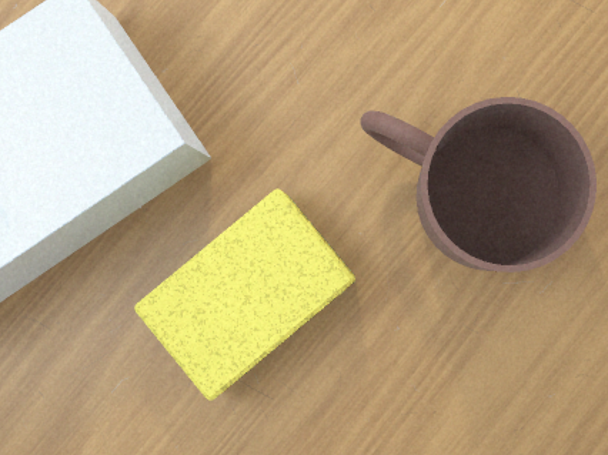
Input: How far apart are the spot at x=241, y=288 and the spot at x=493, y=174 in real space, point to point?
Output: 14.5 centimetres
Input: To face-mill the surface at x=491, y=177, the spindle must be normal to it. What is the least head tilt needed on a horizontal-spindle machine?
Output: 90°
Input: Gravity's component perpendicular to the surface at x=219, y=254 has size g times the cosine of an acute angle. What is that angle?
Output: 0°
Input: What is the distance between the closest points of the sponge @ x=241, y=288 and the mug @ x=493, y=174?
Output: 4.4 centimetres
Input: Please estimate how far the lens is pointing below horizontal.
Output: 85°
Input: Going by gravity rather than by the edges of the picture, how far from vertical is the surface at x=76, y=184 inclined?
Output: 90°
